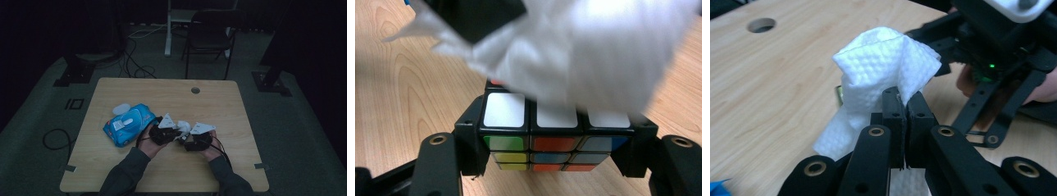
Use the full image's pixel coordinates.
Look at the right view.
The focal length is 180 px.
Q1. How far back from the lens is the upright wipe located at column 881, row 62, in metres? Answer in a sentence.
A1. Seen from the camera, the upright wipe located at column 881, row 62 lies at a depth of 0.099 metres.

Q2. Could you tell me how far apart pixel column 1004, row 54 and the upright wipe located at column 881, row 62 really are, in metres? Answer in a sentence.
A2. The Euclidean distance from pixel column 1004, row 54 to the upright wipe located at column 881, row 62 measures 0.077 metres.

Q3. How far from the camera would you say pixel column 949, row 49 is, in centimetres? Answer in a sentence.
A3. From the viewpoint of this photo, pixel column 949, row 49 is 14.4 centimetres away.

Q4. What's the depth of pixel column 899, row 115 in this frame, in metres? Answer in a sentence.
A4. Pixel column 899, row 115 has a depth from the camera of 0.079 metres.

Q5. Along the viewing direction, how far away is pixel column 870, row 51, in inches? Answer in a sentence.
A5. Pixel column 870, row 51 lies at roughly 3.9 inches from the camera.

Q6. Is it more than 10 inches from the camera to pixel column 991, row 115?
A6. No

